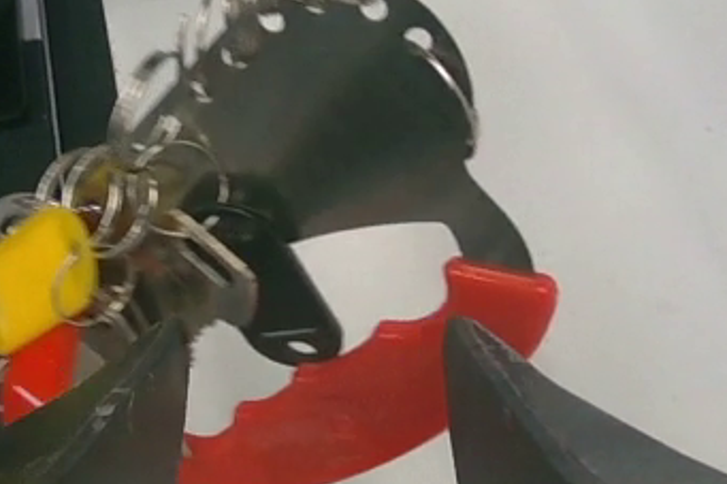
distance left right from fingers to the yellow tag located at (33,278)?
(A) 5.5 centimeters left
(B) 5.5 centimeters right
A
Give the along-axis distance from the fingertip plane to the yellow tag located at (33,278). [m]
0.017 meters
